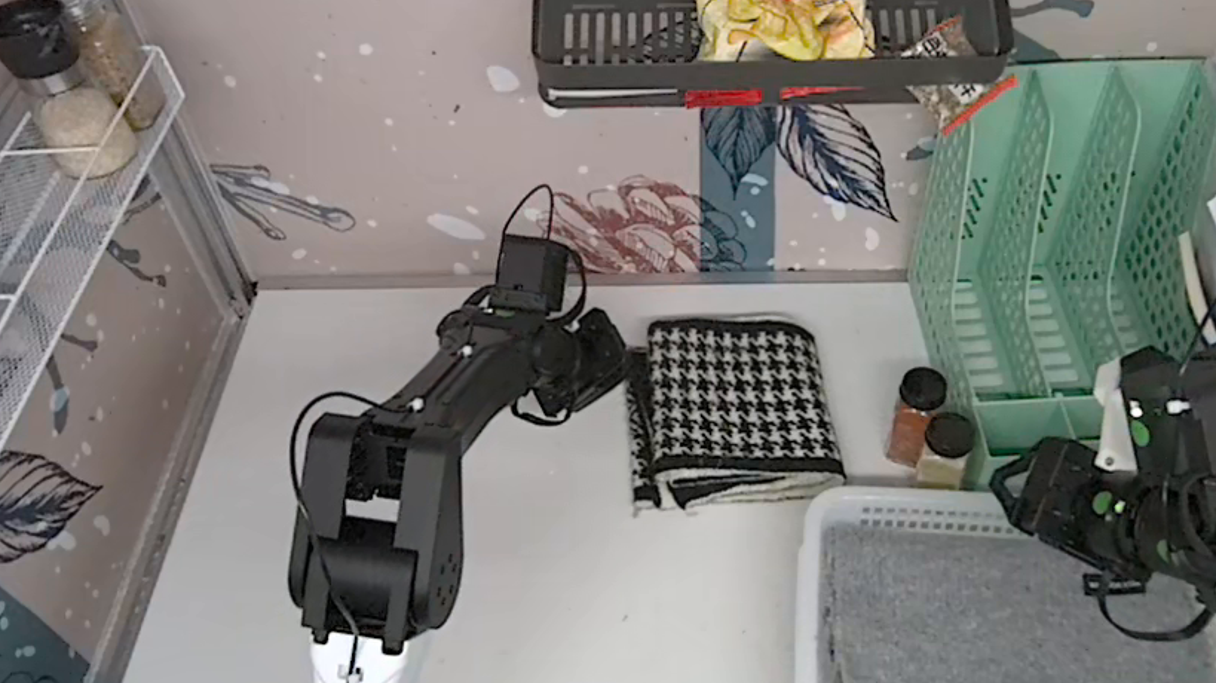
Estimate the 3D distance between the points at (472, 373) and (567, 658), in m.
0.316
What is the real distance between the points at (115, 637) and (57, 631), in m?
0.074
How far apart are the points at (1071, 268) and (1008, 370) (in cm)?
13.9
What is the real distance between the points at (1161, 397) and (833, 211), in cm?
68.0
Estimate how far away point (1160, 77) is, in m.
1.059
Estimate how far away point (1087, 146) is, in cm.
110.5
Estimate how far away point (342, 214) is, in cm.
122.6
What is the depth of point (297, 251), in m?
1.251
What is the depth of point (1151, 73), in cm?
105.4
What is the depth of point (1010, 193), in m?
1.125
